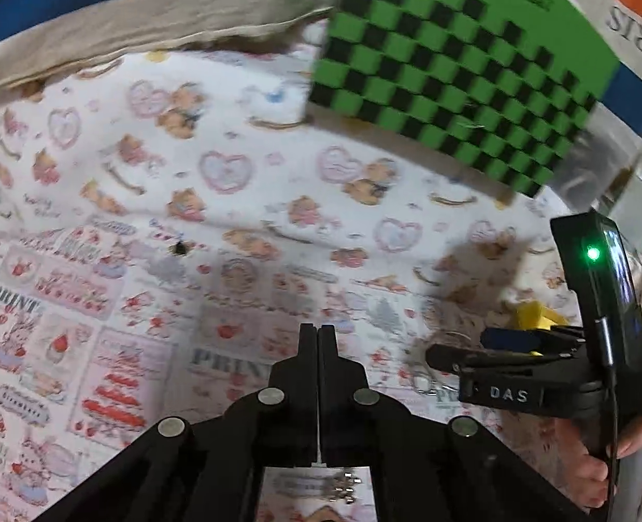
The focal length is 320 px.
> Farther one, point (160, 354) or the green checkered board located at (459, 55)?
Point (160, 354).
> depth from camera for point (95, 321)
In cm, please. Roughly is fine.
About 16 cm.
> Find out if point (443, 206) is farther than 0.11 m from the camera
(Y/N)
Y.
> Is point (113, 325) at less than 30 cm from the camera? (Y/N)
Y.
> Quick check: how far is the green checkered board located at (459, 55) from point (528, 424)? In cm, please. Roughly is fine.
About 29 cm.
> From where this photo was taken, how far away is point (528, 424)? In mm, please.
About 212 mm.
